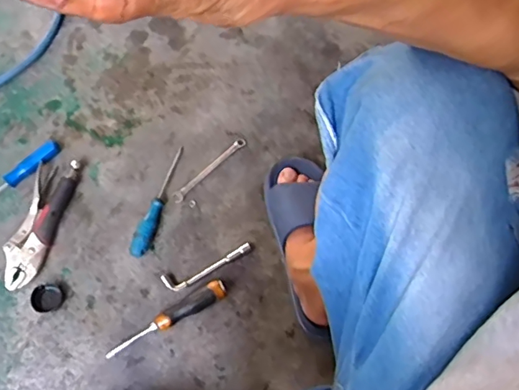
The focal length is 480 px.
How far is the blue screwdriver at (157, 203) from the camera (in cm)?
78.2
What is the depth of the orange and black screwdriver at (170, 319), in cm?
71.8
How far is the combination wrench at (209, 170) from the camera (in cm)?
81.1
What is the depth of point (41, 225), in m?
0.76
